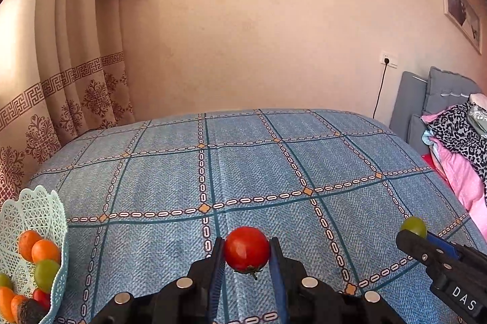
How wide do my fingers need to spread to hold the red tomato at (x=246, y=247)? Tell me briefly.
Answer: The width of the red tomato at (x=246, y=247) is 2.5 centimetres.
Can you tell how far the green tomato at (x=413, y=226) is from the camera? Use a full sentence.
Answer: The green tomato at (x=413, y=226) has a depth from the camera of 13.4 centimetres.
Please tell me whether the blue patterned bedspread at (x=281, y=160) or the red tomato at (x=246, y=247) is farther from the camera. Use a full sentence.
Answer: When the blue patterned bedspread at (x=281, y=160) and the red tomato at (x=246, y=247) are compared by camera distance, the farther is the blue patterned bedspread.
